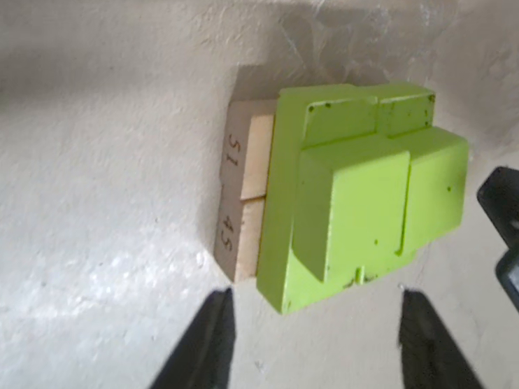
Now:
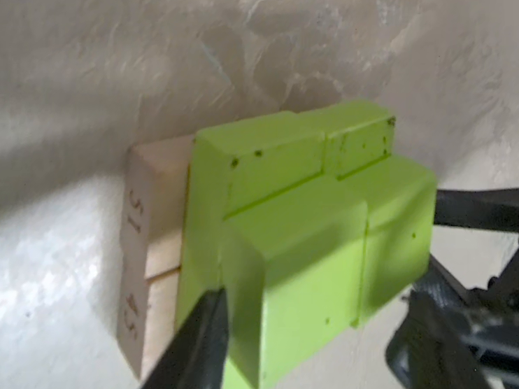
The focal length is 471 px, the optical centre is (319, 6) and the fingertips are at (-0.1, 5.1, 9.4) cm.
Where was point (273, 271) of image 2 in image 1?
[338, 185]
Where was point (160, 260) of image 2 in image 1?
[251, 188]
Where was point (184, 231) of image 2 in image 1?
[269, 166]
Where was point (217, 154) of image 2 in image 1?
[297, 102]
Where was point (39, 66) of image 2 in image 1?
[174, 34]
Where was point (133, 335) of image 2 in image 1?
[228, 248]
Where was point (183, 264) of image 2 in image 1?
[268, 193]
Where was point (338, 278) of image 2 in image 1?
[386, 209]
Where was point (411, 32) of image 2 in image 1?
[451, 34]
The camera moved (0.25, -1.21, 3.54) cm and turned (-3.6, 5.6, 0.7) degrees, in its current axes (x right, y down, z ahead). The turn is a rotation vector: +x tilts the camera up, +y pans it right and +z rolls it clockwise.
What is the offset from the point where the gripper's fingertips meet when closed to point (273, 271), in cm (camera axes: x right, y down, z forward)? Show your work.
Match in image 1: (338, 185)
Lens distortion: small
With the camera's turn undone = (338, 185) rotated by (3.6, -5.6, -0.7) degrees = (294, 152)
Disparity in y = 152 − 271 = -119 px
Pixels from centre = 152 − 6 = 146 px
Depth = (focal length × move down − pixels from centre × move ahead) ÷ disparity = (471 × (-1.21) − 146 × 3.54) ÷ (-119) = (-569.91 − 516.84) ÷ (-119) = -1086.75 ÷ (-119) = 9.1 cm
Right of the camera ≈ -0.9 cm
Down from the camera ≈ 4.8 cm
From the fingertips = (right, down, depth) − fingertips = (-0.9, 4.8, 9.1) − (-0.1, 5.1, 9.4) = (-0.8, -0.3, -0.3) cm
Between the fingers? yes
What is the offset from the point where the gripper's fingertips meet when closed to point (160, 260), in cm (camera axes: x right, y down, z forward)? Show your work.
Match in image 1: (251, 188)
Lens distortion: small
With the camera's turn undone = (251, 188) rotated by (3.6, -5.6, -0.7) degrees = (207, 159)
Disparity in y = 159 − 260 = -101 px
Pixels from centre = 159 − 6 = 153 px
Depth = (focal length × move down − pixels from centre × move ahead) ÷ disparity = (471 × (-1.21) − 153 × 3.54) ÷ (-101) = (-569.91 − 541.62) ÷ (-101) = -1111.53 ÷ (-101) = 11.0 cm
Right of the camera ≈ -3.7 cm
Down from the camera ≈ 5.6 cm
From the fingertips = (right, down, depth) − fingertips = (-3.7, 5.6, 11.0) − (-0.1, 5.1, 9.4) = (-3.6, 0.5, 1.6) cm
Between the fingers? maybe
